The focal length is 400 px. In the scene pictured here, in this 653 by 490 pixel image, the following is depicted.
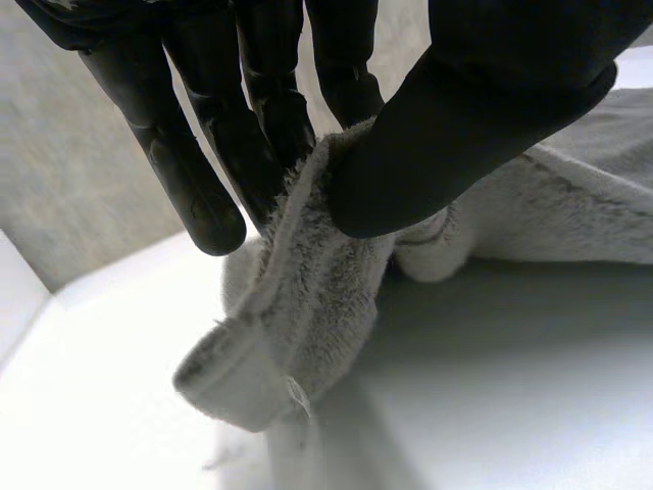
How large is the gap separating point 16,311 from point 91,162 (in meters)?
0.259

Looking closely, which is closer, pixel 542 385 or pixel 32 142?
pixel 542 385

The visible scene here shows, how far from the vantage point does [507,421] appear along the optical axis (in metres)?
0.196

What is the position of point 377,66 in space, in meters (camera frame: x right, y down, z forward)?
(0.097, -0.355, 0.780)

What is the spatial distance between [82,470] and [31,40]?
0.622m

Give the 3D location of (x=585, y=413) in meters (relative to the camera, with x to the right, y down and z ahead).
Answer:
(0.121, 0.078, 0.187)

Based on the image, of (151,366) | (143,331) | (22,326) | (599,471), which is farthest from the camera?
(22,326)

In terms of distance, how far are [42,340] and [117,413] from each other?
0.293 meters

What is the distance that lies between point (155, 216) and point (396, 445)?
0.649 metres

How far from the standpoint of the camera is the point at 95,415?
0.337 meters

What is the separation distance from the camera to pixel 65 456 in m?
0.306

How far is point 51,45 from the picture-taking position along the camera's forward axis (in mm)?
604

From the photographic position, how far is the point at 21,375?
0.461 metres

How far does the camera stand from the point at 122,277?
640mm

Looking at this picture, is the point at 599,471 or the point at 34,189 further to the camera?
the point at 34,189

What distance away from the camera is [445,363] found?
9.42 inches

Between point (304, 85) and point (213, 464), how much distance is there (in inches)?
26.26

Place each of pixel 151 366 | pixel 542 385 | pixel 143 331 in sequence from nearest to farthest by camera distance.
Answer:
pixel 542 385
pixel 151 366
pixel 143 331

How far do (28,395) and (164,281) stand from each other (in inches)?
7.91

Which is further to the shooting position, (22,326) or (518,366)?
(22,326)

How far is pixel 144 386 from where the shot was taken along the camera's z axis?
13.81 inches

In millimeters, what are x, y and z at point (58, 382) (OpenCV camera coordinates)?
(-281, 140, 414)

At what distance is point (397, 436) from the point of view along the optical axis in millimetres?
210
